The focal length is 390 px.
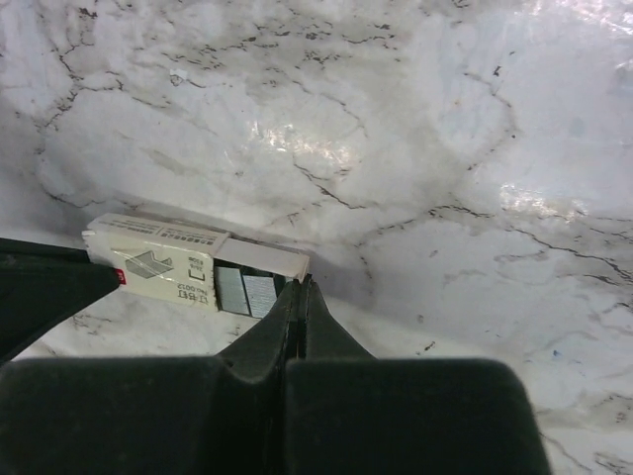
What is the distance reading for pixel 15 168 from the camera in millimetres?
177

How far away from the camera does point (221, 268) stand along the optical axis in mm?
148

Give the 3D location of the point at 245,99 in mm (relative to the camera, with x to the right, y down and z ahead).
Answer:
(-25, -47, 130)

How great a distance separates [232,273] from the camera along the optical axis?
0.148m

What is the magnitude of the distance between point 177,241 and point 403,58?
101 millimetres

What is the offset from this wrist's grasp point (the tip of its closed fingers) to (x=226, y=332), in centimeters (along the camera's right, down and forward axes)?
(-3.8, 2.5, 3.7)

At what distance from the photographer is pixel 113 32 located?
0.133 meters

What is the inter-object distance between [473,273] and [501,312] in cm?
1.9

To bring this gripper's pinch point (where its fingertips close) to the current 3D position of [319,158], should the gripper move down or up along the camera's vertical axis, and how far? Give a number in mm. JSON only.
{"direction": "up", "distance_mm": 47}

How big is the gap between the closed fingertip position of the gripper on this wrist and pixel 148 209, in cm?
7.6

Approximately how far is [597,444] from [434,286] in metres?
0.096

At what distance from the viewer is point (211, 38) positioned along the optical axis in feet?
0.408

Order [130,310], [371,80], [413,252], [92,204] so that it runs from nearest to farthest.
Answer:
[371,80] < [413,252] < [92,204] < [130,310]

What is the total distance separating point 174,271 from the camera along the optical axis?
0.152m

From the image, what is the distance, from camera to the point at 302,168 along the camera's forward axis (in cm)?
13.6

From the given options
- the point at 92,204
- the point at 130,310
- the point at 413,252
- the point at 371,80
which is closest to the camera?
the point at 371,80

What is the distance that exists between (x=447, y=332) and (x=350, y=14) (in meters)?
0.115

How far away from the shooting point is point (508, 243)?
0.417ft

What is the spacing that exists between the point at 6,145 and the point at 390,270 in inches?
6.97

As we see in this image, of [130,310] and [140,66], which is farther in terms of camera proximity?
[130,310]

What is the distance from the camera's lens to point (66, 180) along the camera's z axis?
0.171 metres

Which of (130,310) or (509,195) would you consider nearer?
(509,195)

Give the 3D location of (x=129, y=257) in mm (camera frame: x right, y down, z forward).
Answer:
(-75, 7, 153)

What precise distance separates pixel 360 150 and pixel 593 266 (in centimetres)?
8.3

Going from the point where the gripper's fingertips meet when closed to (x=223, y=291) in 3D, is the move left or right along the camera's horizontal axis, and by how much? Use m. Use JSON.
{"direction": "left", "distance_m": 0.032}

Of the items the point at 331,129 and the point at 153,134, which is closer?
the point at 331,129

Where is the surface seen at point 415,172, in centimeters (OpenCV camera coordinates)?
(3.1, -2.2, 12.5)
